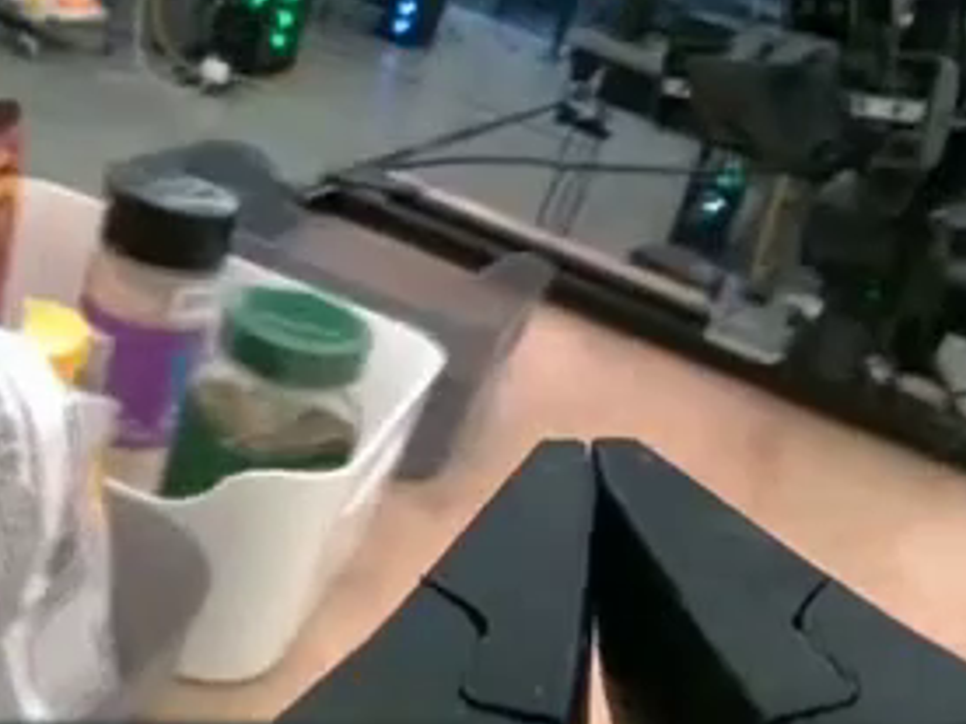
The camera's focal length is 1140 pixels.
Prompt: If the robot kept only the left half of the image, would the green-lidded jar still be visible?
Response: Yes

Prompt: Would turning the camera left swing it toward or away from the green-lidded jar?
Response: Toward

